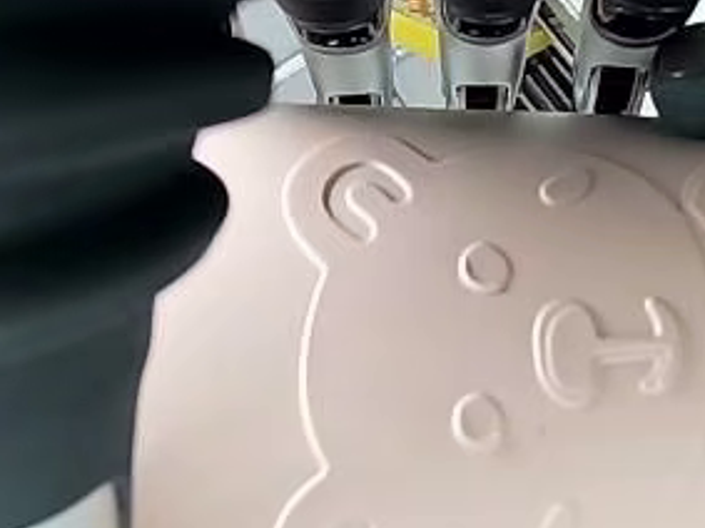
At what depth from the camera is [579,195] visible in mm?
98

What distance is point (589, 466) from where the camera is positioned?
0.287ft

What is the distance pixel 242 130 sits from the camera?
106 millimetres

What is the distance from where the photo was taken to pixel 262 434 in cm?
9.2

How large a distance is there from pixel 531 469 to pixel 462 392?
0.039 feet

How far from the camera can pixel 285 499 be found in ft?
0.29

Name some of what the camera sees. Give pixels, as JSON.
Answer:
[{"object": "mug", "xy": [611, 404]}]

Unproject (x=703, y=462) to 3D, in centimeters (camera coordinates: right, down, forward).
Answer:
(4.1, 2.3, 8.7)

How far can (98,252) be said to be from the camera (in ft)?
0.19

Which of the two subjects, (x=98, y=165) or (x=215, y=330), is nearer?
(x=98, y=165)

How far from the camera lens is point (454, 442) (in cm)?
8.9

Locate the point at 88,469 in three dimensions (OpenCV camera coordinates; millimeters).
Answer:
(-22, 17, 68)

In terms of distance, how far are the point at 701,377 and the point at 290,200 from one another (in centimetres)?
5.5

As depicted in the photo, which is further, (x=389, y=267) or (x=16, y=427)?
(x=389, y=267)

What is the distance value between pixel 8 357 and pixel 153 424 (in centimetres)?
3.9

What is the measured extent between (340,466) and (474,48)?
71mm

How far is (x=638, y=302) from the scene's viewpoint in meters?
0.09
